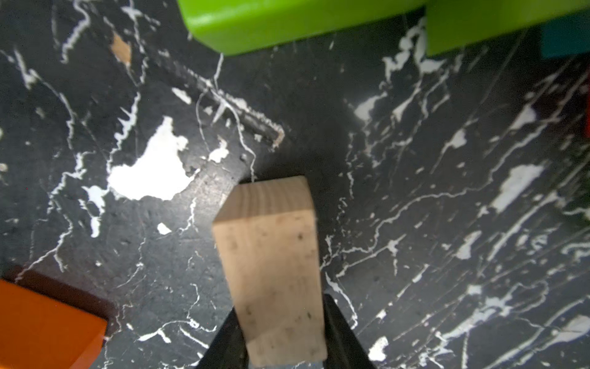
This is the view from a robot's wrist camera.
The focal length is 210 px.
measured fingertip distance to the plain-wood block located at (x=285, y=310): 31 mm
